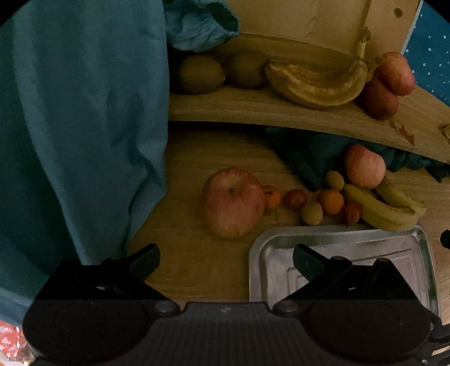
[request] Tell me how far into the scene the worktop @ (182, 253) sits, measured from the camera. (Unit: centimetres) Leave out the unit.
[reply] 20.2
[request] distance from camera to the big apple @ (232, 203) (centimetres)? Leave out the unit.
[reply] 18.0
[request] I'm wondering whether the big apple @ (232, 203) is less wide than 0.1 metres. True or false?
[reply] true
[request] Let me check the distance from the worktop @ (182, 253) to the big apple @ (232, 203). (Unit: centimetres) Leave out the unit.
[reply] 7.5
